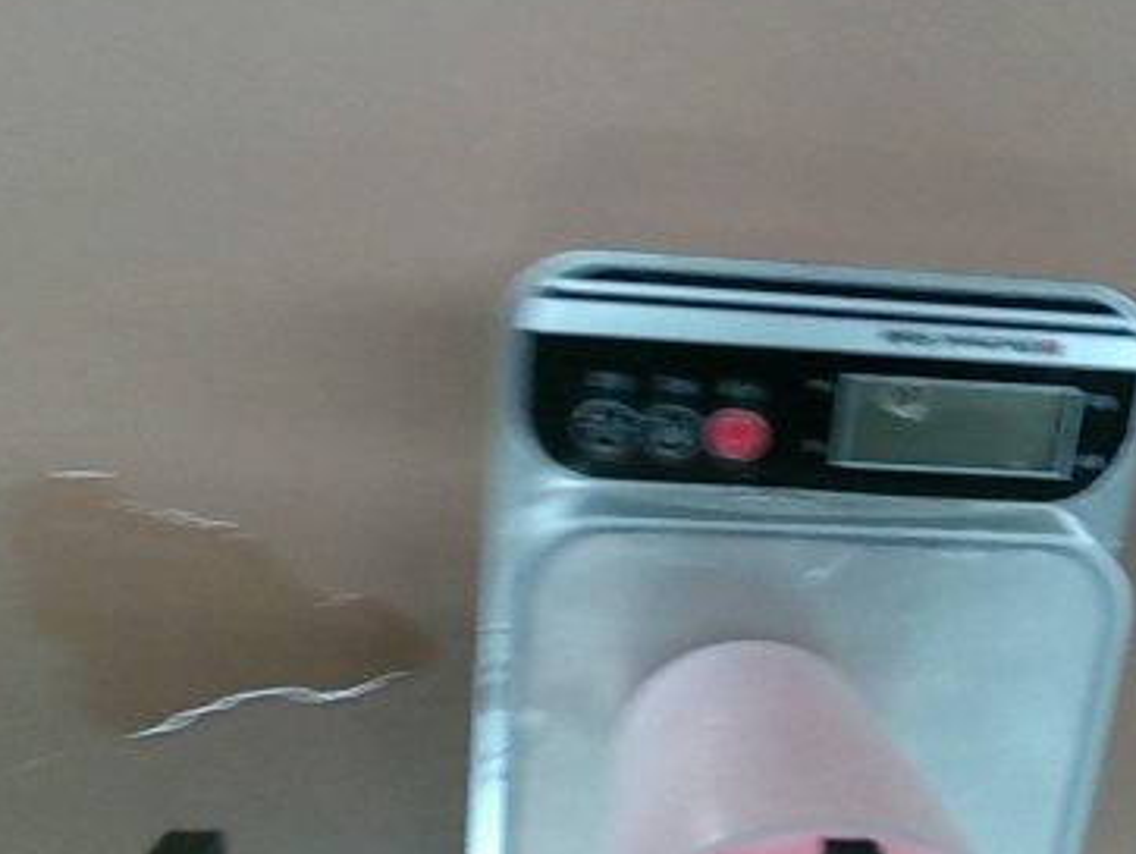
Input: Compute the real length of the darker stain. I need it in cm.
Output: about 9.0 centimeters
